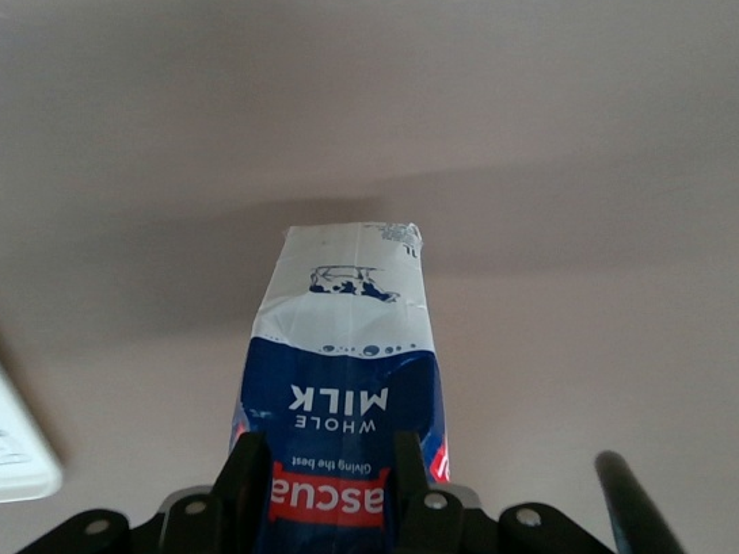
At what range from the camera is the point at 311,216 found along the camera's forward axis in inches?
13.95

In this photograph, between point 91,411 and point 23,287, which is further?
point 91,411

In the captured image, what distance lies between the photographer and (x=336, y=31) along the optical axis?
0.295 meters

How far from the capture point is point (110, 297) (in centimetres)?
38.3

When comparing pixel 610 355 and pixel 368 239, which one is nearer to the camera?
pixel 368 239

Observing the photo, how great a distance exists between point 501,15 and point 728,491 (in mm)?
518

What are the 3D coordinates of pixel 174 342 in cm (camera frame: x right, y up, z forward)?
(-15.2, -5.1, 40.6)

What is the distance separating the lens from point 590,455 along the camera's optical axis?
1.620 feet

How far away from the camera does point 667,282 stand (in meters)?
0.393

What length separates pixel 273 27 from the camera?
0.292 meters

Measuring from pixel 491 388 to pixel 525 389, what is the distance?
0.029 metres

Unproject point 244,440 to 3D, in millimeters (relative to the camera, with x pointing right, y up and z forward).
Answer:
(-36, -47, 150)

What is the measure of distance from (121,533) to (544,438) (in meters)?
0.435

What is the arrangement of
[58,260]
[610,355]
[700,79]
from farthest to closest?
1. [610,355]
2. [58,260]
3. [700,79]

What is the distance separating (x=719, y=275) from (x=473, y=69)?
247mm

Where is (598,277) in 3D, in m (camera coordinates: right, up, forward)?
(0.169, 0.000, 0.388)

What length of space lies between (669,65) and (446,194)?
0.151m

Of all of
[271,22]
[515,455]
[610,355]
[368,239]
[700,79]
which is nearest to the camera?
[368,239]

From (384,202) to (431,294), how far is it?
8.3 centimetres

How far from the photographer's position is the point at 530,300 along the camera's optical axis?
1.301ft

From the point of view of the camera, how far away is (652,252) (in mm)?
379

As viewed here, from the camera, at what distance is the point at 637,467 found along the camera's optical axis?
0.505 meters

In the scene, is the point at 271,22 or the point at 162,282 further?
the point at 162,282
